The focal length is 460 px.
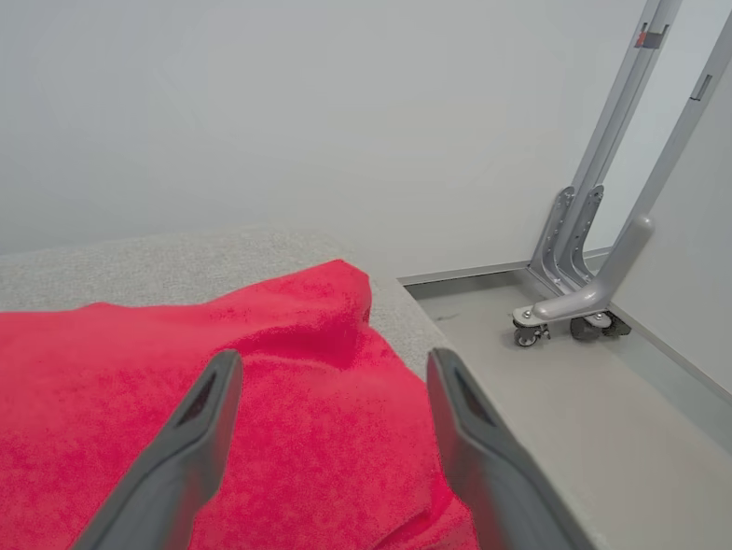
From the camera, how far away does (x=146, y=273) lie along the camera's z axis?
0.323m

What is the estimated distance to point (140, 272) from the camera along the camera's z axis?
325 mm

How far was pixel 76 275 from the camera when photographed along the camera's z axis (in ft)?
1.030

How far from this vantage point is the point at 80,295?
0.951 ft

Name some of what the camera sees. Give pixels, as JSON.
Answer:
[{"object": "pale floor", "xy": [616, 433]}, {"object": "garment", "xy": [39, 433]}]

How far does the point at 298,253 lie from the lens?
0.375 metres

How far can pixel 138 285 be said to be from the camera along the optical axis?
0.307 m
